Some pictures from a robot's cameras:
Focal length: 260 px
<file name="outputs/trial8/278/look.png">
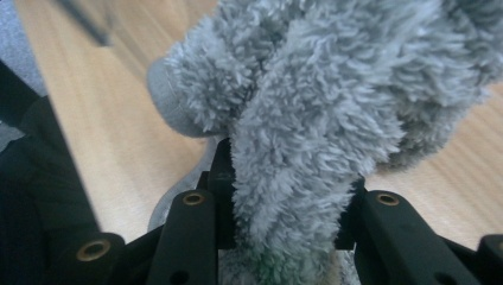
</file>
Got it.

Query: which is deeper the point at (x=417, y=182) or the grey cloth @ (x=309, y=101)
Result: the point at (x=417, y=182)
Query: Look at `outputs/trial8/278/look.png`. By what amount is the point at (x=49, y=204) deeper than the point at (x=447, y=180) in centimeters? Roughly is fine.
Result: 11 cm
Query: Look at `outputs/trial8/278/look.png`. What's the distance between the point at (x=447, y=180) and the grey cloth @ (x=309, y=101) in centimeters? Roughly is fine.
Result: 10 cm
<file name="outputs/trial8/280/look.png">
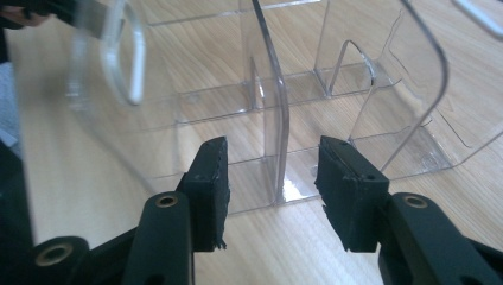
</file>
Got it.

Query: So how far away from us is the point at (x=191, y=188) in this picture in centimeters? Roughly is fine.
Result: 7 cm
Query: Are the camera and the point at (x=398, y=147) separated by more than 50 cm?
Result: nope
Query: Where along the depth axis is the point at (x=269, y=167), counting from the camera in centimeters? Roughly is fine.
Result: 22 cm
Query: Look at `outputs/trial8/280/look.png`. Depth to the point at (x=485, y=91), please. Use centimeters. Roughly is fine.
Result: 27 cm
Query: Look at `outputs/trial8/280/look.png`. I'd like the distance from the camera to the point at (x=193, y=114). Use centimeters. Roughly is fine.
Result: 27 cm
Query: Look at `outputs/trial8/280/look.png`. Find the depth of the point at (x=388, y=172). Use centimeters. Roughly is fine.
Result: 22 cm
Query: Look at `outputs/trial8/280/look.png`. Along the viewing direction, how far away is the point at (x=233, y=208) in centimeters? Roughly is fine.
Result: 21 cm
